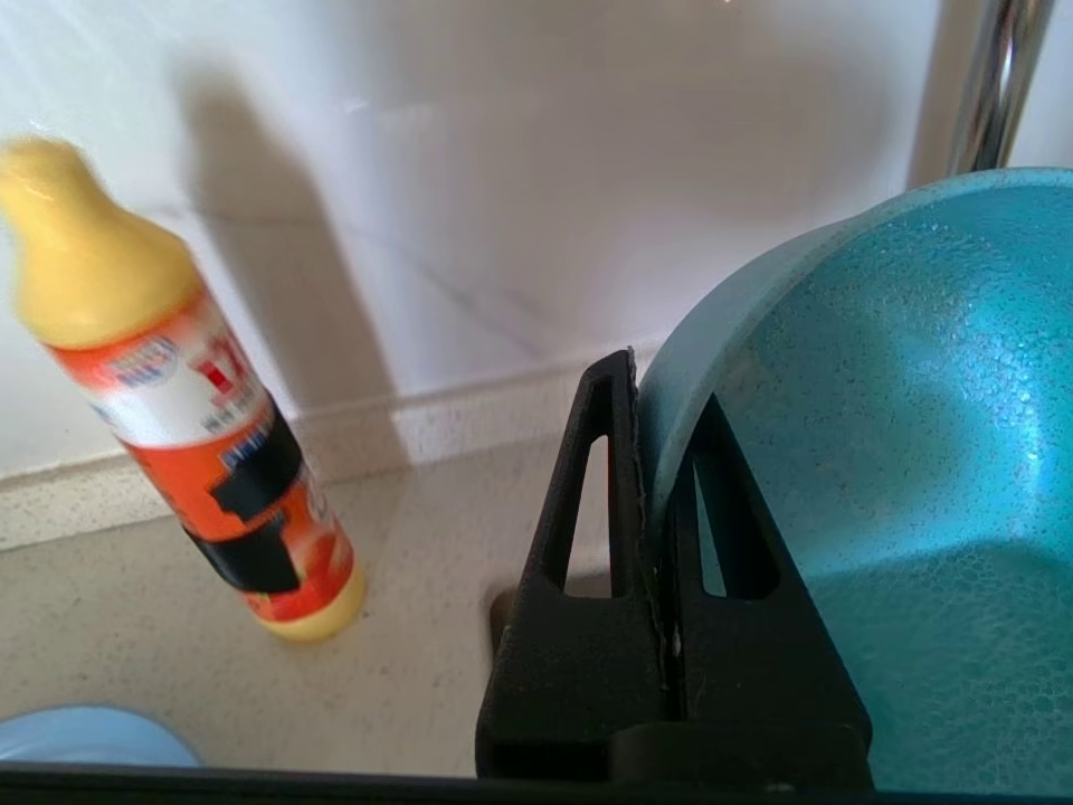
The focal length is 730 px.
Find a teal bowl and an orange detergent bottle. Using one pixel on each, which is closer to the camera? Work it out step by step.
Teal bowl: pixel (980, 480), depth ~ 17.5 cm
Orange detergent bottle: pixel (186, 413), depth ~ 25.8 cm
Compare the depths: 17.5 < 25.8
Answer: teal bowl
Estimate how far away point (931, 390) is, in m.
0.167
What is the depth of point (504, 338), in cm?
41.7
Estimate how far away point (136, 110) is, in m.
0.316
